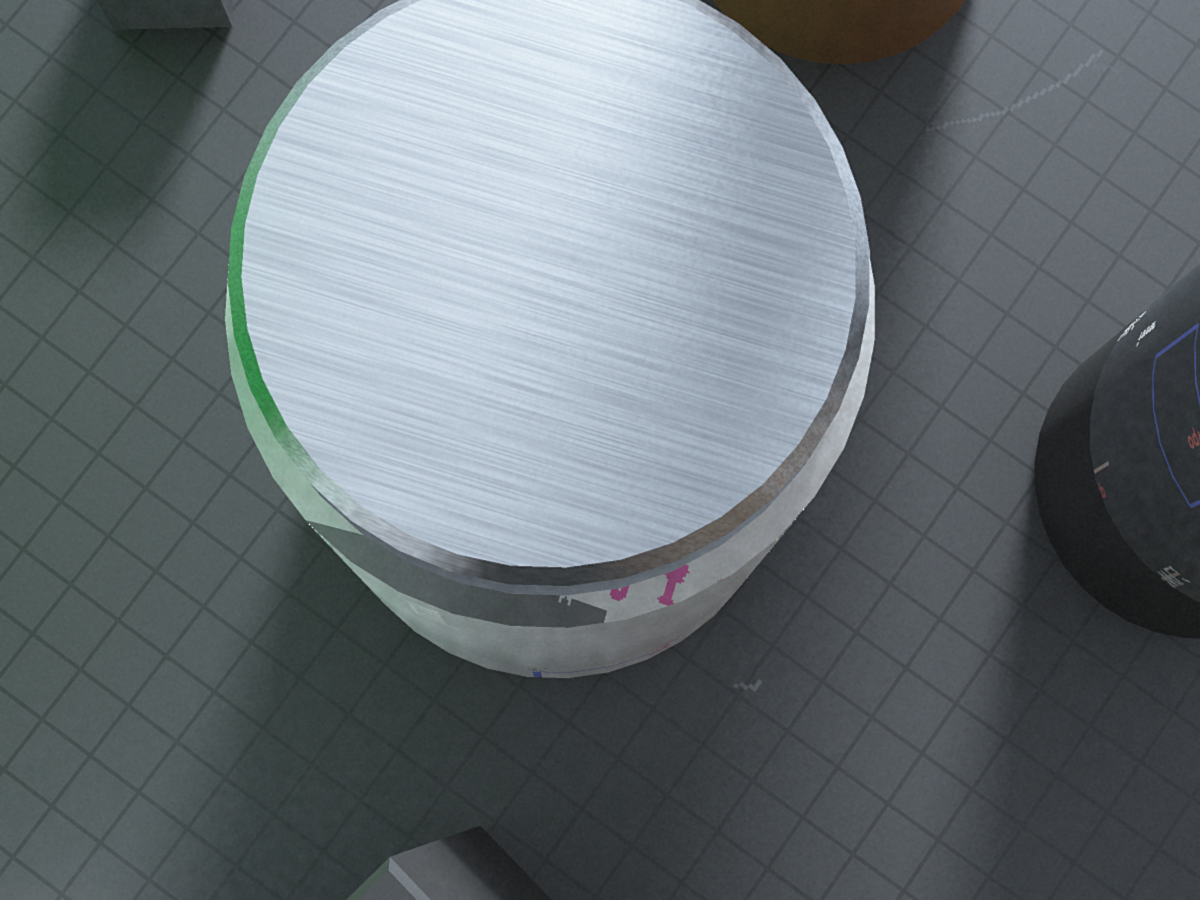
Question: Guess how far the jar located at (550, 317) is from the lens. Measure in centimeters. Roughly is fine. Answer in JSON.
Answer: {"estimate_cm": 23}

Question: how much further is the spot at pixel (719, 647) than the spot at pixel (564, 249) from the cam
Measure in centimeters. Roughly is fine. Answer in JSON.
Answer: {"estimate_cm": 13}

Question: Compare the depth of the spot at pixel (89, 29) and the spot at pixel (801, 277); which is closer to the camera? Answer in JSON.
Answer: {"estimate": "spot at pixel (801, 277)"}

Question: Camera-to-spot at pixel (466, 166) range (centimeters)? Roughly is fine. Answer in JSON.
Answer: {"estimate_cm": 24}

